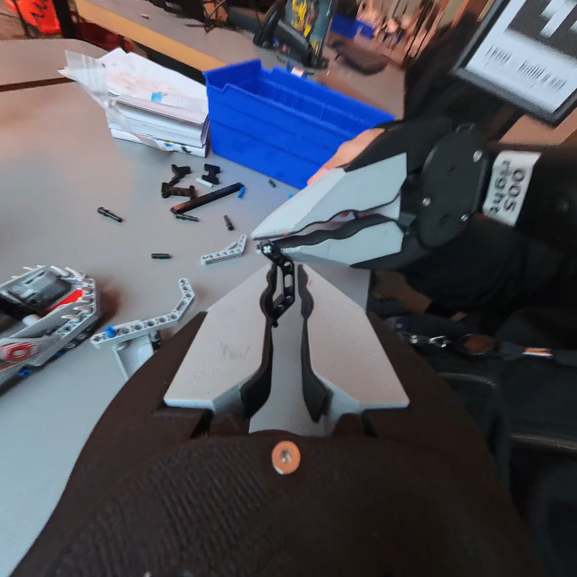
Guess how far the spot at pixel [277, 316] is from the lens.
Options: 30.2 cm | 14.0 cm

14.0 cm

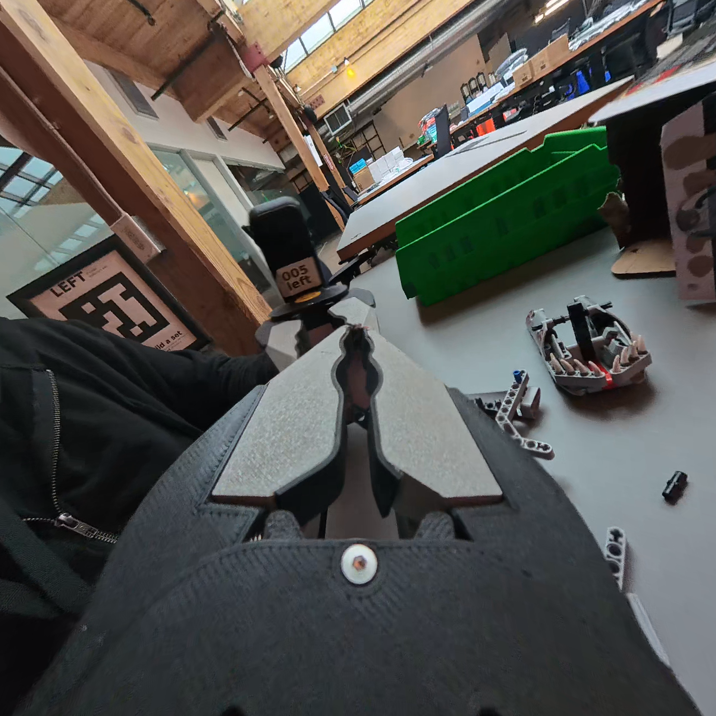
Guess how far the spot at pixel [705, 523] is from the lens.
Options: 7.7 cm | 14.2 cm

14.2 cm

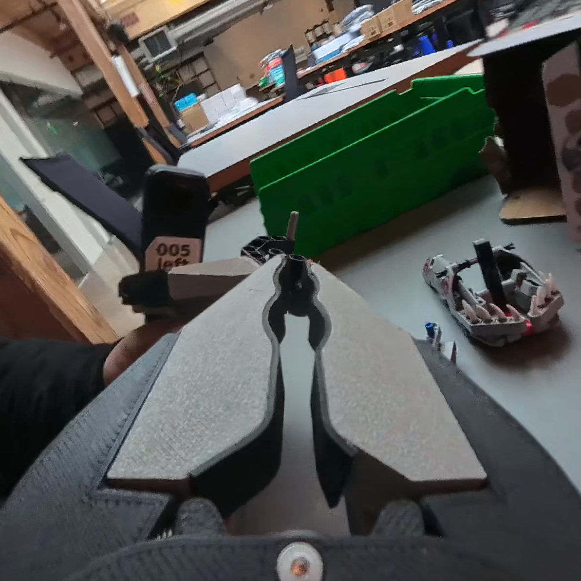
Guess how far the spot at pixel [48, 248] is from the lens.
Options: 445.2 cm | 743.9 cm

445.2 cm

